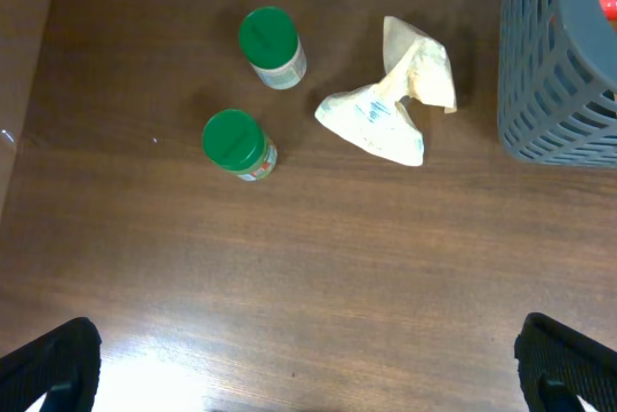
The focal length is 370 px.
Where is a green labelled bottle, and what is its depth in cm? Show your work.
Pixel: (239, 147)
Edge pixels: (211, 118), (267, 174)
Apparent span = sqrt((267 - 211)^2 + (174 - 118)^2) = 79 px
Real span: about 9.3 cm
Depth = focal length * real span / apparent span = 370 * 9.3 / 79 = 43.6 cm
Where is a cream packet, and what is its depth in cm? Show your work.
Pixel: (363, 113)
Edge pixels: (362, 147), (431, 38)
Apparent span = sqrt((431 - 362)^2 + (147 - 38)^2) = 129 px
Real span: about 14.1 cm
Depth = focal length * real span / apparent span = 370 * 14.1 / 129 = 40.4 cm
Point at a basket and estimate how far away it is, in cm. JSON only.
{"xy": [541, 90], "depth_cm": 27.4}
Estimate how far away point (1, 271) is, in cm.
52.2
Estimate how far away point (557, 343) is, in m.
0.080
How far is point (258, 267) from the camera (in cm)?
47.3
